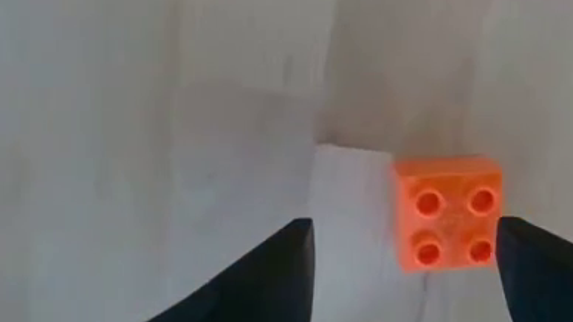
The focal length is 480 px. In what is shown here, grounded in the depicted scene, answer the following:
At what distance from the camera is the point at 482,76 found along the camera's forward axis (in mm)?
150

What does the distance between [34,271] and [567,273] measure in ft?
0.576

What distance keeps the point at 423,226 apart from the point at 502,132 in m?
0.046

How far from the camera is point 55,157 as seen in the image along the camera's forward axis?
0.563 ft

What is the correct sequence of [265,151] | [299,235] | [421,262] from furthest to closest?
[265,151] → [421,262] → [299,235]

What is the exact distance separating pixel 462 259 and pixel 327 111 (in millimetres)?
64

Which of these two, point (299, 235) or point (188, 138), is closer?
point (299, 235)

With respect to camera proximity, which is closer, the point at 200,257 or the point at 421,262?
the point at 421,262

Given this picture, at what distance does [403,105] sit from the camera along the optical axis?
155 mm

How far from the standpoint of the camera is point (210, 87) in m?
0.161

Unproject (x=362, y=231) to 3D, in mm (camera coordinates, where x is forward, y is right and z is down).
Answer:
(168, 27, 25)

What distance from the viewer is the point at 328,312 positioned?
6.95 inches

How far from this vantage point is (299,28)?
0.153 meters

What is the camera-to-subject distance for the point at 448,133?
6.15 inches

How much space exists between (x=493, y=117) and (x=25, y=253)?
0.556ft

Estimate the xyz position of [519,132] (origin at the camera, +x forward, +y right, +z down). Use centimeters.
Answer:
(15.3, 7.9, -1.0)

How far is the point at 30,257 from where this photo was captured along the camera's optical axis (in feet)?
0.597

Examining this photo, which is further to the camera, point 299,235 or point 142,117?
point 142,117

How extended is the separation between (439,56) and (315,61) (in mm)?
40

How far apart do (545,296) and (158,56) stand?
13.1 centimetres

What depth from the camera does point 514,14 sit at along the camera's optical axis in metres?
0.145

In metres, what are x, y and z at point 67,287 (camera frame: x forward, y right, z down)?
(0.184, -0.078, 0.045)

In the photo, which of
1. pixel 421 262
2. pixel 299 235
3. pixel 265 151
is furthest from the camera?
pixel 265 151
